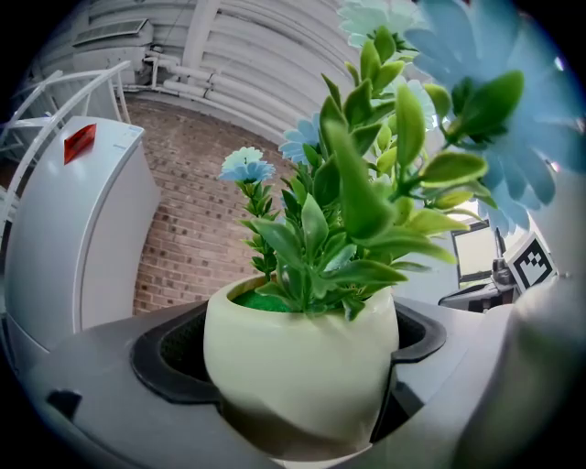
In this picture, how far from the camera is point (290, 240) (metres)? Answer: 0.067
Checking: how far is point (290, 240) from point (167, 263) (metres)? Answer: 1.033
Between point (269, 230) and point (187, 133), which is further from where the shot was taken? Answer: point (187, 133)
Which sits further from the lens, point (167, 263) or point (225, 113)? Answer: point (225, 113)
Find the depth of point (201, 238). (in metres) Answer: 0.840
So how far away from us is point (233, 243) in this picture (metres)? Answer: 0.953
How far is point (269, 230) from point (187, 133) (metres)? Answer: 1.524
